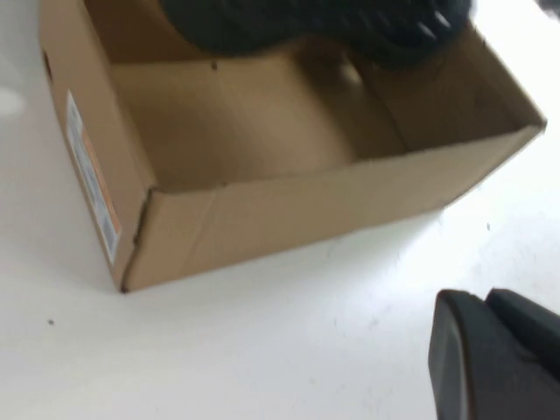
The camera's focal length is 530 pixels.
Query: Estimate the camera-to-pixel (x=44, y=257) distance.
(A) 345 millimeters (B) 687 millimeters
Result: A
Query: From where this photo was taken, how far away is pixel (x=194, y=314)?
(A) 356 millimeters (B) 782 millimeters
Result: A
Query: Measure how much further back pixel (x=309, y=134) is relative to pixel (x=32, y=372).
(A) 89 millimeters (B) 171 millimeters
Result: B
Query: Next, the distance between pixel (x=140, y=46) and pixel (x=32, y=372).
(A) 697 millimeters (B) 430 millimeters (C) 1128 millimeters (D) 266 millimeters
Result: D
